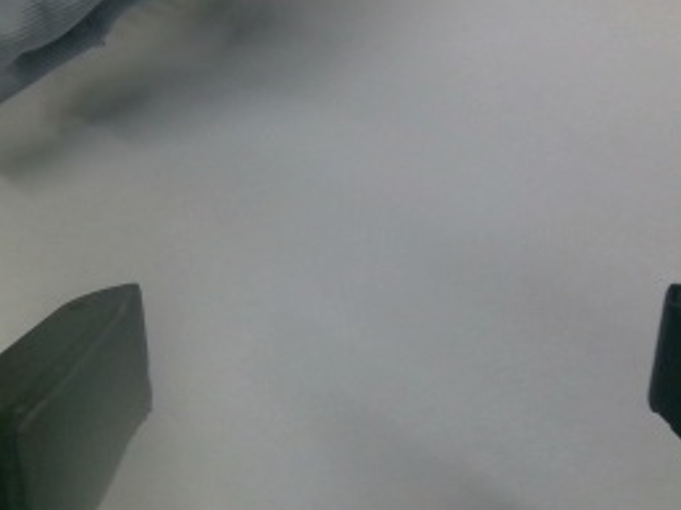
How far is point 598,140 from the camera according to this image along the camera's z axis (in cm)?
22.9

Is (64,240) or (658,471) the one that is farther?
(64,240)

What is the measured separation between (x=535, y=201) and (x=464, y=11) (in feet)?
0.53

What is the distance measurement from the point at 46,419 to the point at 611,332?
15.4 cm

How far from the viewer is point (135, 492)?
0.15 metres

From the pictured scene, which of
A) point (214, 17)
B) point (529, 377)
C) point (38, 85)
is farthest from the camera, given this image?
point (214, 17)

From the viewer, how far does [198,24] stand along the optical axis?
1.160ft

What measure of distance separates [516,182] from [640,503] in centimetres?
12.1

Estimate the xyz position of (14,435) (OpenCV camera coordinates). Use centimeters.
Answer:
(-3.3, 1.8, 5.7)

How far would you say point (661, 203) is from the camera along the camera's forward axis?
20.1cm

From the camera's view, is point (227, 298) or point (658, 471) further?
point (227, 298)

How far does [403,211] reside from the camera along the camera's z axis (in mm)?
215

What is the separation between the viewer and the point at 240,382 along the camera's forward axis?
17.1 centimetres

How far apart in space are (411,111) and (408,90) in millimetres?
17

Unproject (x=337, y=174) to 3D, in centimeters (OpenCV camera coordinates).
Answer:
(-0.1, -3.3, 23.4)

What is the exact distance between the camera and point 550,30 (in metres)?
0.29

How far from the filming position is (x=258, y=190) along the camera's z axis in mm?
233

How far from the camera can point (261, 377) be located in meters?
0.17

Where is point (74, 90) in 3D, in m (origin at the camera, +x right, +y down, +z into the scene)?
(-0.144, -0.089, 0.313)

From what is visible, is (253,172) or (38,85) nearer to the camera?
(253,172)

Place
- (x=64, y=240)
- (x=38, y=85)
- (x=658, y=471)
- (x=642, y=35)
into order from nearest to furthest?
1. (x=658, y=471)
2. (x=64, y=240)
3. (x=642, y=35)
4. (x=38, y=85)

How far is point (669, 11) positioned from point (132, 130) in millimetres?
277

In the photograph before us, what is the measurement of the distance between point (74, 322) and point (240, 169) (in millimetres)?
172
